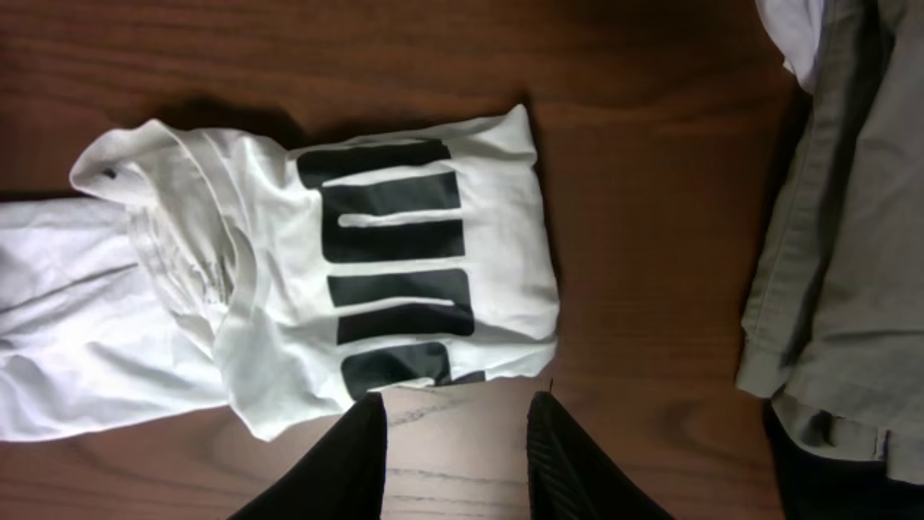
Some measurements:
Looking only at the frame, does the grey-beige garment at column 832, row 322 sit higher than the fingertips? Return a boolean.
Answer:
True
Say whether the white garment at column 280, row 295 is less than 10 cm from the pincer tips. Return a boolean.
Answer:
False
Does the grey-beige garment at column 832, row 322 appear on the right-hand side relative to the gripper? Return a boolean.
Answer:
True
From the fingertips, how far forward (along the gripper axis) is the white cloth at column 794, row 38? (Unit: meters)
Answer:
0.233
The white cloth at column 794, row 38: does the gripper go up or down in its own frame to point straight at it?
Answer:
up
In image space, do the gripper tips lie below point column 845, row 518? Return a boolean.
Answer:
False
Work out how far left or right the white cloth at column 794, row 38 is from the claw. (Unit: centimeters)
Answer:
right: 19.8
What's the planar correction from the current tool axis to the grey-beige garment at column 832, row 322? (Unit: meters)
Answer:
right: 0.212; down: 0.072
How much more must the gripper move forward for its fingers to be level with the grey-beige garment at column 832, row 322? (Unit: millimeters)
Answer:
155
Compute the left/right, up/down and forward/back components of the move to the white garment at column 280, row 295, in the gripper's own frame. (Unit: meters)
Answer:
left: 0.109; down: 0.069; forward: 0.179
